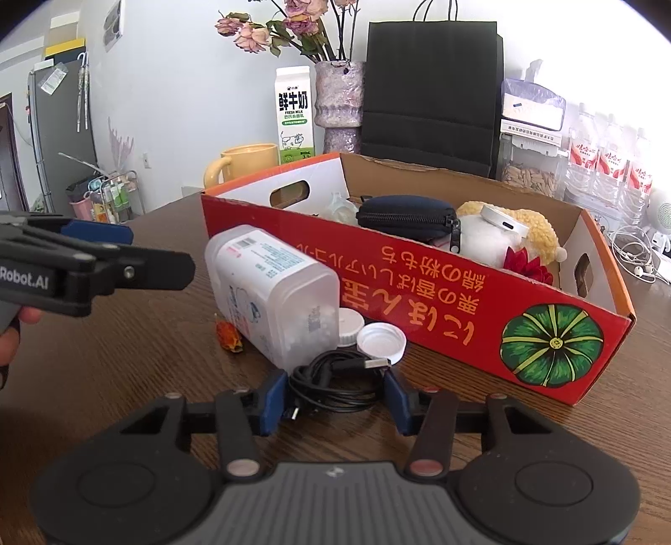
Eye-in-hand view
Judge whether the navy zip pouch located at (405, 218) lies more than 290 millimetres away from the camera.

No.

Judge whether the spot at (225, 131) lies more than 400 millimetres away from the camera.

Yes.

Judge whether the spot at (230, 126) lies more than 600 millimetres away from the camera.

Yes.

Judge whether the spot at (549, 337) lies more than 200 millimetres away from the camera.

No.

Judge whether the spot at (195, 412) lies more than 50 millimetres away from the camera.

Yes.

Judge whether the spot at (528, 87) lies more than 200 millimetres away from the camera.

Yes.

